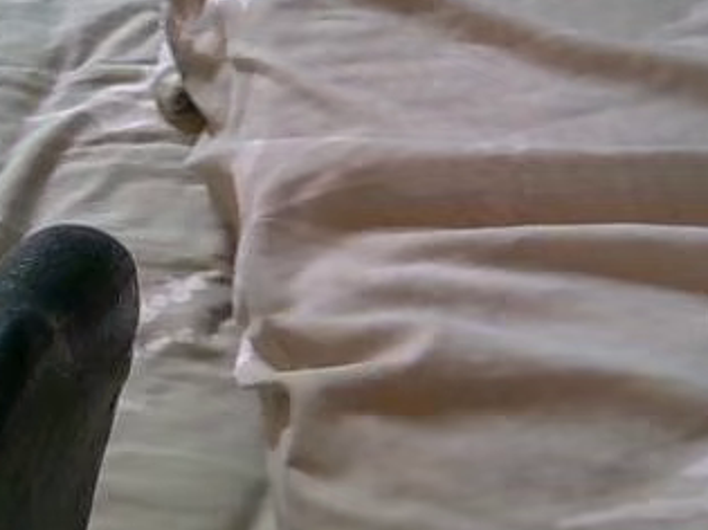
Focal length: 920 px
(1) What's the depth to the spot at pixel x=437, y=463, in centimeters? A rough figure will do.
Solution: 29 cm
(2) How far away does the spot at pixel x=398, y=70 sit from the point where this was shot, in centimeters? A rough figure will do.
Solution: 42 cm
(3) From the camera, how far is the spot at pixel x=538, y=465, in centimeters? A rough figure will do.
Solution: 28 cm
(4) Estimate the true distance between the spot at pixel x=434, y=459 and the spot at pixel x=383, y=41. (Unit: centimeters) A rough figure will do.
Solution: 23 cm
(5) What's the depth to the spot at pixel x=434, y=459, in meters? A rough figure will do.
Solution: 0.29 m
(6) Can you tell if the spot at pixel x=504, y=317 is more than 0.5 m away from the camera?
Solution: no
